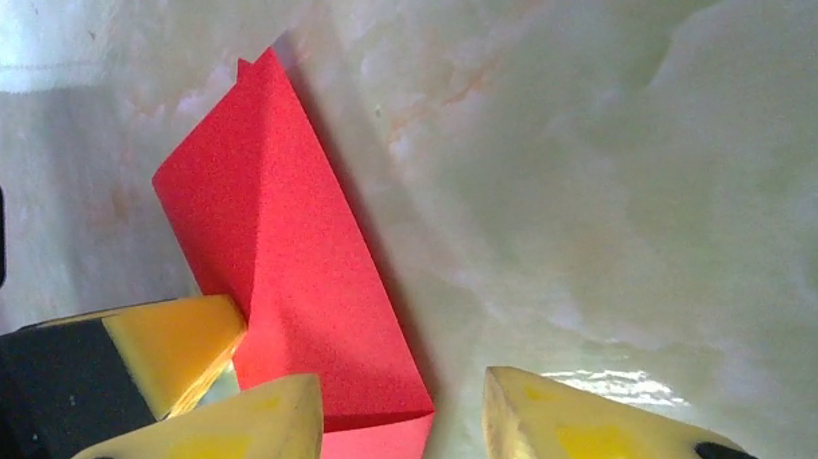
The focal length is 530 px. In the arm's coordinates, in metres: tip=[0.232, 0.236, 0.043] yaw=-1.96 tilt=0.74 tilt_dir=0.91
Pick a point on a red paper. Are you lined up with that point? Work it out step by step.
Red paper: pixel (258, 210)
Spot straight below the gripper: (496, 324)
Offset right in the image ≈ -0.080 m
Offset up in the image ≈ 0.014 m
Image right, in the arm's axes = (cos(yaw), sin(yaw)) = (cos(-1.96), sin(-1.96)) = (-0.379, -0.925)
Image up, in the arm's axes = (-sin(yaw), cos(yaw)) = (0.925, -0.379)
Move = offset right · image right + offset up · image up = -0.080 · (-0.379, -0.925) + 0.014 · (0.925, -0.379) = (0.043, 0.069) m
Goal = tip + move = (0.232, 0.236) + (0.043, 0.069) = (0.275, 0.305) m
Length of the move = √(0.043² + 0.069²) = 0.081 m
Lined up (within 0.02 m)? 0.081 ≥ 0.02, so no
